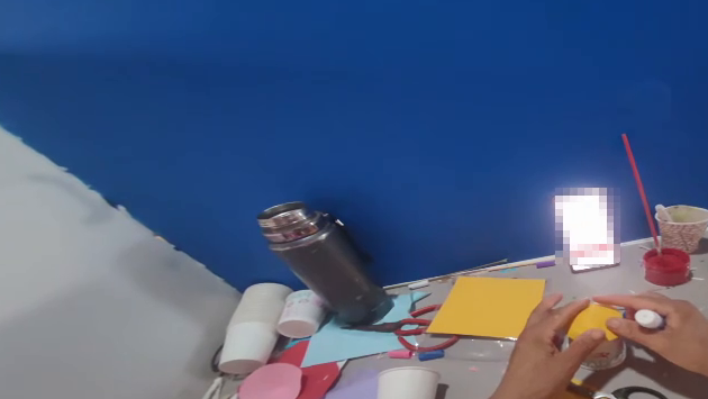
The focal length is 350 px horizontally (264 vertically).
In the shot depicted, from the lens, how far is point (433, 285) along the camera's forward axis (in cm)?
58.2

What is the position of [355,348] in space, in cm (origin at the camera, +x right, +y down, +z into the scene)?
(-0.8, 27.4, 50.2)

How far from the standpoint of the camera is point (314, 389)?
0.46 m

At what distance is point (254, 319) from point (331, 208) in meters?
0.65

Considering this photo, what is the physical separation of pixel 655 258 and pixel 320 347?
20.18 inches

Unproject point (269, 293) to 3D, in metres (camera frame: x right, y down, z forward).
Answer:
(-0.131, 0.202, 0.648)

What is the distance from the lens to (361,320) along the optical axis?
552 millimetres

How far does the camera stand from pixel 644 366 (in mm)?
265

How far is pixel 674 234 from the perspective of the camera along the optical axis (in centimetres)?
39.1

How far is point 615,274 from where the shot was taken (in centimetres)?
42.2

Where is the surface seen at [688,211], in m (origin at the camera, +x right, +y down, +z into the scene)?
(0.478, 0.004, 0.403)

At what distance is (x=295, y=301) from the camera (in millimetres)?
599

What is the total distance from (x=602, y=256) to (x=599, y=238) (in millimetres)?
37

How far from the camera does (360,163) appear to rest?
118.6 centimetres

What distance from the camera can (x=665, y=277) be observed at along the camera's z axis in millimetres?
355

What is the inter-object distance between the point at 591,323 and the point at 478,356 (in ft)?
0.54
